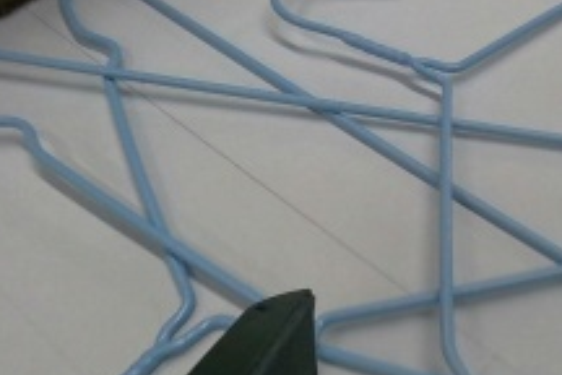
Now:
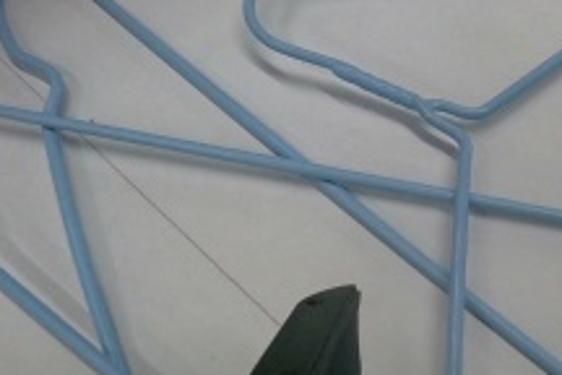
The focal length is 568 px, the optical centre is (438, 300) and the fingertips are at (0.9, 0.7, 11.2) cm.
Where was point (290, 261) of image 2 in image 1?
[308, 170]
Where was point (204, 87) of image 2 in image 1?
[236, 53]
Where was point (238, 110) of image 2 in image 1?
[262, 69]
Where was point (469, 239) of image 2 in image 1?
[453, 151]
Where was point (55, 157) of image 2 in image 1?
[114, 99]
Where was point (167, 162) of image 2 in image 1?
[206, 106]
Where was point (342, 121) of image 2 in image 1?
[348, 78]
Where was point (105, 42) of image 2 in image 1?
[153, 28]
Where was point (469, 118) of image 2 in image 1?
[449, 71]
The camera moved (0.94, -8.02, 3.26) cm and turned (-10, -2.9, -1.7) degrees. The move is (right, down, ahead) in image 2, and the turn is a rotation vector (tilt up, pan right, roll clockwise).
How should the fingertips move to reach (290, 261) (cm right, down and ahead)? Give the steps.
Same point in image 1: (308, 170)
Lens distortion: small
Corrected for the turn = (308, 170) rotated by (10, 2.9, 1.7) degrees = (337, 59)
Disparity in y = 59 - 261 = -202 px
Pixels from centre = 59 - 300 = -241 px
Depth = (focal length · move down - pixels from centre · move ahead) / disparity = (568 · (-8.02) - (-241) · 3.26) / (-202) = (-4555.36 - (-785.66)) / (-202) = -3769.7 / (-202) = 18.7 cm
Right of the camera = (x - centre x) · depth / focal length = (290 - 438) · 18.7 / 568 = -4.9 cm
Down from the camera = (y - centre y) · depth / focal length = (261 - 300) · 18.7 / 568 = -1.3 cm
Offset = (right, down, depth) - fingertips = (-4.9, -1.3, 18.7) - (0.9, 0.7, 11.2) = (-5.8, -2.0, 7.5) cm
Between the fingers? no
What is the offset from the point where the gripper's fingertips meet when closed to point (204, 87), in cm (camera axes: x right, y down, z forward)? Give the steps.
Same point in image 1: (236, 53)
Lens distortion: small
Corrected for the turn = (236, 53) rotated by (10, 2.9, 1.7) degrees = (259, -76)
Disparity in y = -76 - 87 = -163 px
Pixels from centre = -76 - 300 = -376 px
Depth = (focal length · move down - pixels from centre · move ahead) / disparity = (568 · (-8.02) - (-376) · 3.26) / (-163) = (-4555.36 - (-1225.76)) / (-163) = -3329.6 / (-163) = 20.4 cm
Right of the camera = (x - centre x) · depth / focal length = (204 - 438) · 20.4 / 568 = -8.4 cm
Down from the camera = (y - centre y) · depth / focal length = (87 - 300) · 20.4 / 568 = -7.6 cm
Offset = (right, down, depth) - fingertips = (-8.4, -7.6, 20.4) - (0.9, 0.7, 11.2) = (-9.3, -8.3, 9.2) cm
Between the fingers? no
